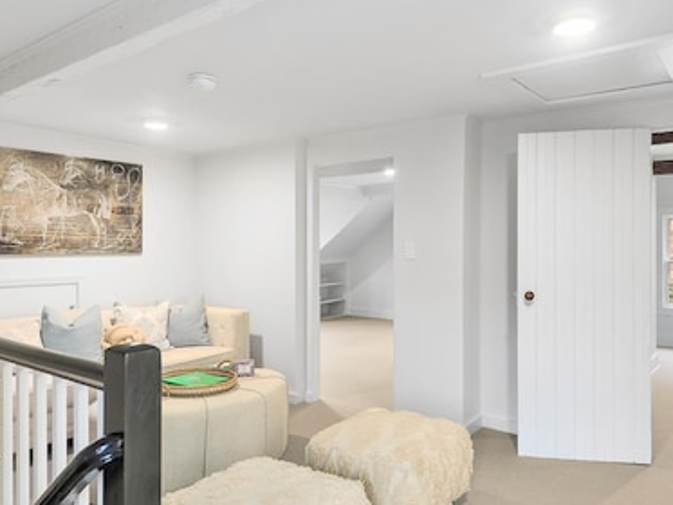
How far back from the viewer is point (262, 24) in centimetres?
215

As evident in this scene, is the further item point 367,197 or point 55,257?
point 367,197

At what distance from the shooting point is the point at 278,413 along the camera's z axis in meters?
3.26

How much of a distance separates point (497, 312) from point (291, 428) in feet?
5.49

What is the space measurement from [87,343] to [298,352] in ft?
5.18

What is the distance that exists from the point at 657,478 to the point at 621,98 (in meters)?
2.20

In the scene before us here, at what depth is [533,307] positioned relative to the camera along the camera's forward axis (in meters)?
3.40

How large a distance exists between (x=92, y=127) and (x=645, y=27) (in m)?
3.59

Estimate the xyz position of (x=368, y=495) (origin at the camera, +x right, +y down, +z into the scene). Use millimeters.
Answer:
(146, 1074, 2377)

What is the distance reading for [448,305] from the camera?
12.0 ft

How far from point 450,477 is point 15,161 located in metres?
3.63

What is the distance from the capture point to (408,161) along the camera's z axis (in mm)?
3840

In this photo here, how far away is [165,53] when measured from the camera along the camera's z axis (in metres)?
2.51

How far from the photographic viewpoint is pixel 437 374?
3681 millimetres

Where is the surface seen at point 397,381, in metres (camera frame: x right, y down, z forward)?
(0.45, 0.94, 3.89)

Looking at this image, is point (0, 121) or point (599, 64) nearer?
point (599, 64)

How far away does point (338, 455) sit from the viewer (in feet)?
8.19

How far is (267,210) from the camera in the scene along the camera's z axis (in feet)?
15.2

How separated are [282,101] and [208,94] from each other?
0.43 m

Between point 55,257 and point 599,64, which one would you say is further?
point 55,257

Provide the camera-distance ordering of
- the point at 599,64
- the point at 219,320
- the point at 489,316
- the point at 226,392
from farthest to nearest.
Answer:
1. the point at 219,320
2. the point at 489,316
3. the point at 226,392
4. the point at 599,64

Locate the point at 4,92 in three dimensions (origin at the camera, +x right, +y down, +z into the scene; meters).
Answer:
(-1.61, -0.78, 2.70)

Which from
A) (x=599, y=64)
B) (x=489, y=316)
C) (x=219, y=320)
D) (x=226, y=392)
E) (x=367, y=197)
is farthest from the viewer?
(x=367, y=197)
